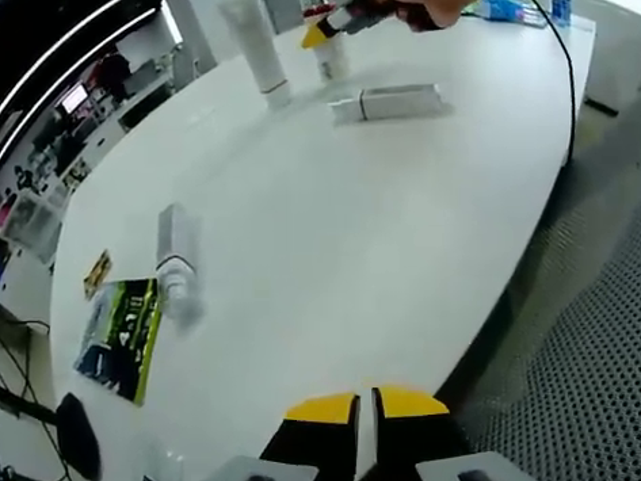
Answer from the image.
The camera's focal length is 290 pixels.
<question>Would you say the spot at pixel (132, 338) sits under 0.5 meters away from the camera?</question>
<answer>yes</answer>
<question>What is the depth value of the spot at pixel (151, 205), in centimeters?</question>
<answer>34.9 centimeters</answer>
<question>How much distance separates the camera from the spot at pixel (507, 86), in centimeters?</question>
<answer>27.5 centimeters</answer>
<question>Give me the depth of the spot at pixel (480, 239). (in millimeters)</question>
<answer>164 millimeters</answer>
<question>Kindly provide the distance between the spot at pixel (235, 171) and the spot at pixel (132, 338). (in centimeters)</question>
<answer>20.5 centimeters</answer>
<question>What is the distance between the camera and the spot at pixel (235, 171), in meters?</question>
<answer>0.311 meters</answer>
